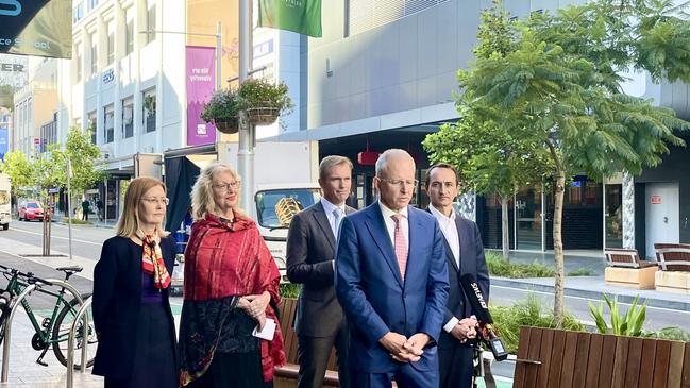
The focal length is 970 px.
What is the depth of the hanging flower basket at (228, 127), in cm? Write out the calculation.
Edges: (216, 127), (238, 126)
Physical size ≈ 33.6 cm
Size in the image = √((238 - 216)² + (127 - 126)²) = 22 px
Depth = focal length × physical size / size in the image = 970 × 33.6 / 22 = 1481.5 cm
